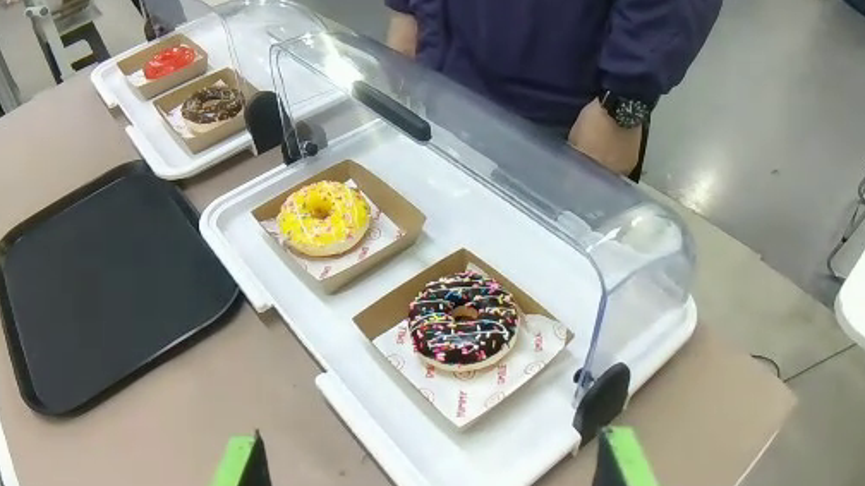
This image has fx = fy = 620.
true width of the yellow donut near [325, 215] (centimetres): 9
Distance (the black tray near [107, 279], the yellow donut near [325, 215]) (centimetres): 26
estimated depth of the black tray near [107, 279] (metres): 0.64
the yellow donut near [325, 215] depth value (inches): 25
